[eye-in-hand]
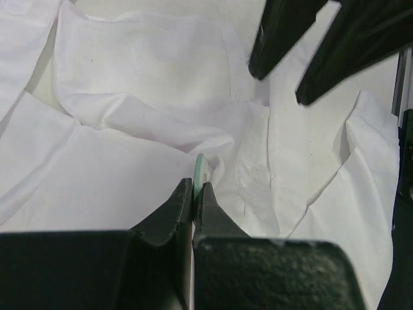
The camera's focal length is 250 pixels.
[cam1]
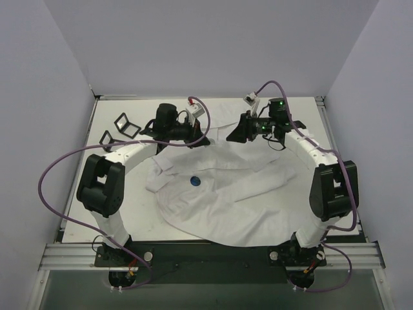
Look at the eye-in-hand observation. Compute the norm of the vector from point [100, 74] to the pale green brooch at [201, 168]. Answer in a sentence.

The actual distance between point [100, 74] and the pale green brooch at [201, 168] is close to 21.8 cm.

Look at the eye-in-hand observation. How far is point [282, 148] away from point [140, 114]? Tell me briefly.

Between point [282, 148] and point [140, 114], the distance is 19.2 cm.

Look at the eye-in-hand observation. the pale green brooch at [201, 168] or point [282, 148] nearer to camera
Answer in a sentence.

Of the pale green brooch at [201, 168] and point [282, 148], the shallower in depth is the pale green brooch at [201, 168].

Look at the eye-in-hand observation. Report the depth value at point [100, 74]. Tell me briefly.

From the lens, point [100, 74] is about 29.3 cm away.

